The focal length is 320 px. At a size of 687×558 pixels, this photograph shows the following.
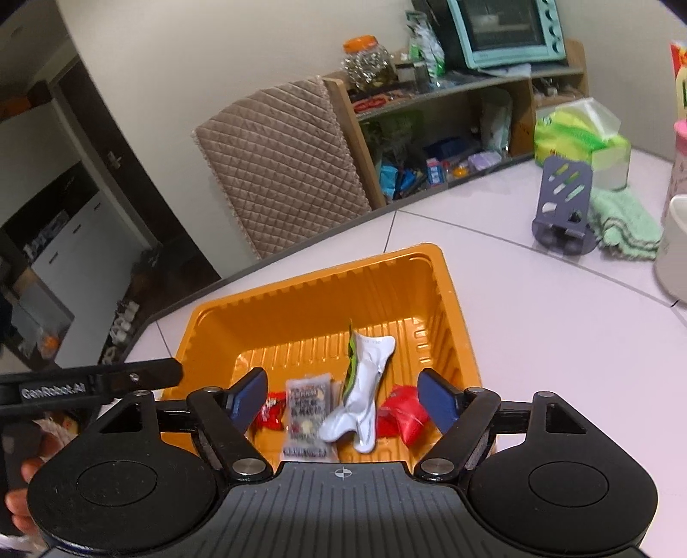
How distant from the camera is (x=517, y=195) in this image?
393 millimetres

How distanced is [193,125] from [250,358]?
3.418ft

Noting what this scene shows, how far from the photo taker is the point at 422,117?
1.106 metres

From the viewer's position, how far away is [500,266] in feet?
1.052

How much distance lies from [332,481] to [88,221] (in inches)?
114.47

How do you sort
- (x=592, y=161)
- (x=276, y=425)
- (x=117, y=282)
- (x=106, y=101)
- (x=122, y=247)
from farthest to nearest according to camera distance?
(x=122, y=247) > (x=117, y=282) > (x=106, y=101) > (x=592, y=161) > (x=276, y=425)

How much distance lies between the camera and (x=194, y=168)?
1087 millimetres

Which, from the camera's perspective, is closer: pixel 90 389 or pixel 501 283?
pixel 90 389

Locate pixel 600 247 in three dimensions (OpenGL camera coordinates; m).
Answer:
(0.298, 0.057, -0.281)

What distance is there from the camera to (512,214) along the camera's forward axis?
14.58 inches

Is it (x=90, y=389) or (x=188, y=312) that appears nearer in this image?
(x=90, y=389)

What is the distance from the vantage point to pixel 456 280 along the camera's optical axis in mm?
331

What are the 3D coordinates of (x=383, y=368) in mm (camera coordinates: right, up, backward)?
(35, -62, -273)

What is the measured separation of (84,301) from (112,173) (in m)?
1.313

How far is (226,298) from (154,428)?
11.27 inches

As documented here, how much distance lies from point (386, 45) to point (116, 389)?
1.257m

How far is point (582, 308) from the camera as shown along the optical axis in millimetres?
247

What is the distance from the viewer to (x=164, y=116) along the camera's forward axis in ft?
3.005

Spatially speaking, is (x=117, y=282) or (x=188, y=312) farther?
(x=117, y=282)

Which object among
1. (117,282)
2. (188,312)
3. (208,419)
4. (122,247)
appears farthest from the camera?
(122,247)

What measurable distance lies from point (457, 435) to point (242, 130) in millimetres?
1004

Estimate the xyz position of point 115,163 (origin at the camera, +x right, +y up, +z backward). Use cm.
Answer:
(-209.6, 122.6, -220.9)

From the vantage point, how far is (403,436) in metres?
0.195
